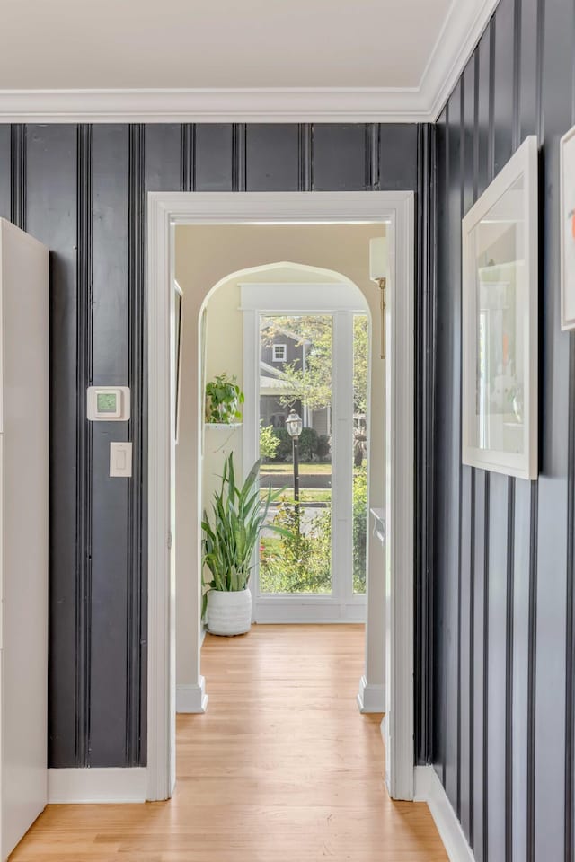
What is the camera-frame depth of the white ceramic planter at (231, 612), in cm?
461.7
